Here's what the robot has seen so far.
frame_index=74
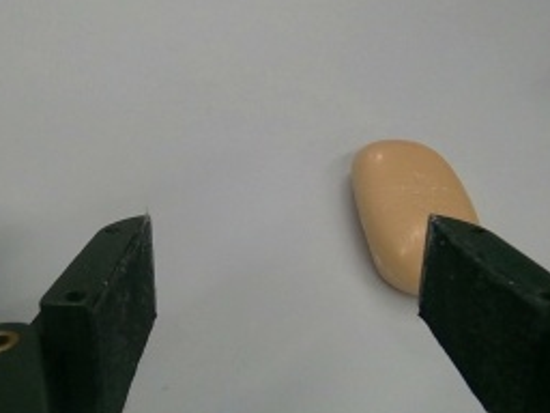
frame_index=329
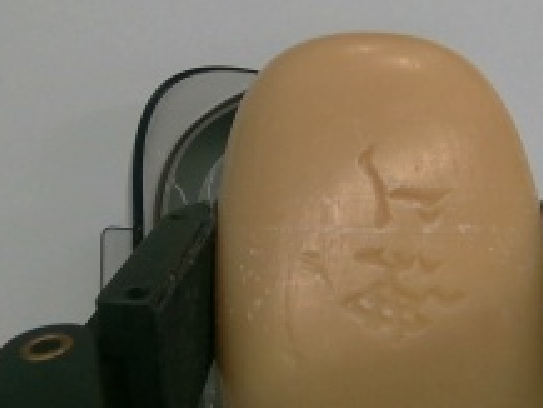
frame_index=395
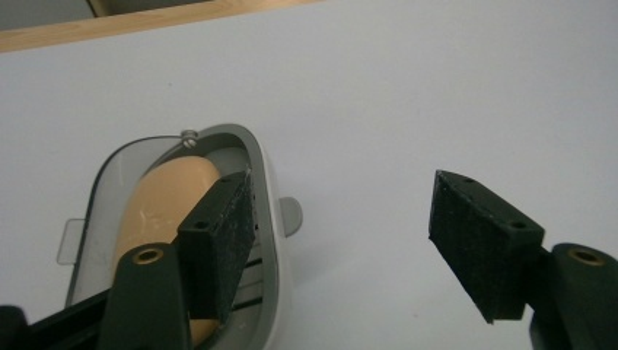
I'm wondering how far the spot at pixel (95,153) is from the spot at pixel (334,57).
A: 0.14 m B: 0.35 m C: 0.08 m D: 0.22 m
D
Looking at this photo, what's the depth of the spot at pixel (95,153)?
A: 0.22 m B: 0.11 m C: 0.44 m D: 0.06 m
A
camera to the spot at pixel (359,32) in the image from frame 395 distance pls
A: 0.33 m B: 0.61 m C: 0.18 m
A
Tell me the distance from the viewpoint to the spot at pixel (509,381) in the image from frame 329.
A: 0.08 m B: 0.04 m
A
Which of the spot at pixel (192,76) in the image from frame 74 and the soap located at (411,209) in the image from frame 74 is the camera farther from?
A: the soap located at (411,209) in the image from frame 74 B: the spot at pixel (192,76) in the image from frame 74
B
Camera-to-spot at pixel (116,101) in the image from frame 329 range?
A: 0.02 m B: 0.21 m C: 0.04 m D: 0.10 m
B
